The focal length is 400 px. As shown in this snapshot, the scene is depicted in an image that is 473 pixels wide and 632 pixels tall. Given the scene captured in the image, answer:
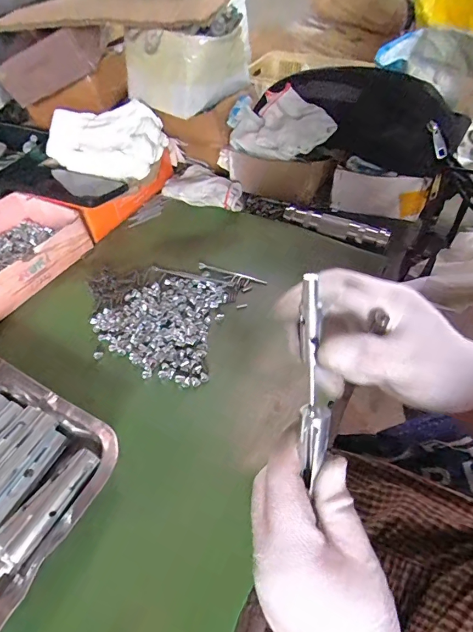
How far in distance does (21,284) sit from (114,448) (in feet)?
0.796

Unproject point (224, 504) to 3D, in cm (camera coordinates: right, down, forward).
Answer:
(-1.1, 16.5, 34.7)

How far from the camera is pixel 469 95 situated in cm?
81.8

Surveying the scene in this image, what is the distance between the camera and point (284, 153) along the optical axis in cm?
52.4

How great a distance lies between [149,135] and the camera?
1.736 ft

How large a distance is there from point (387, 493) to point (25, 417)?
0.370 meters

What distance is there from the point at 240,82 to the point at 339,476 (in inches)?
21.09

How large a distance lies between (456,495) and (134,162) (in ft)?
1.843

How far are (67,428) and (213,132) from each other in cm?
43.1

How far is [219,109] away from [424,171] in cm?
27.7

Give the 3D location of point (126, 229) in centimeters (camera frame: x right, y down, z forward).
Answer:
(-15.0, -11.8, 53.9)

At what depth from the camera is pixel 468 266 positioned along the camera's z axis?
2.167ft

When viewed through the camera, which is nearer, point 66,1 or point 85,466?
point 85,466

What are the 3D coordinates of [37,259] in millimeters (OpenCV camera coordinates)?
(-226, -64, 449)

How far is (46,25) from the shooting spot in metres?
0.473

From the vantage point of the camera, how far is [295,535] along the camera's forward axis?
205 millimetres

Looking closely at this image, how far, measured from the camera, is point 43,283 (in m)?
0.474

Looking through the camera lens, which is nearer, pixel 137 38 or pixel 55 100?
pixel 137 38

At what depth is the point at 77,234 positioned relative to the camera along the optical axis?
0.488 metres

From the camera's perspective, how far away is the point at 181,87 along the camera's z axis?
1.653 feet

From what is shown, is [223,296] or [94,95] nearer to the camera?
[223,296]

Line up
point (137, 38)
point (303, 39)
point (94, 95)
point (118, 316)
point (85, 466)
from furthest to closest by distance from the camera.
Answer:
point (303, 39), point (94, 95), point (137, 38), point (118, 316), point (85, 466)

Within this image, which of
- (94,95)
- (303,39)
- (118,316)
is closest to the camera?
(118,316)
